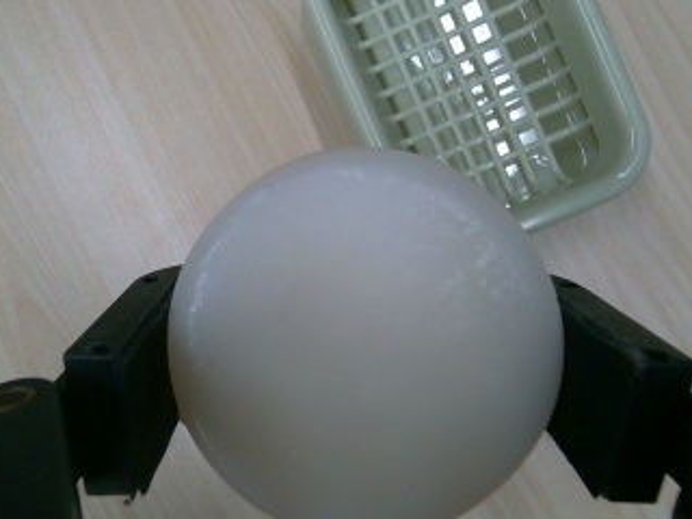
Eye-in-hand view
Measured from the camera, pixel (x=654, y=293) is 7.5 inches away.
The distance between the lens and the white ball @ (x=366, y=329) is 2.8 inches.
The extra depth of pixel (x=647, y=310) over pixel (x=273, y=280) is 4.7 inches.
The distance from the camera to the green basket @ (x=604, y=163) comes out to 6.4 inches.
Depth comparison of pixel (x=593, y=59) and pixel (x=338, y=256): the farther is pixel (x=593, y=59).
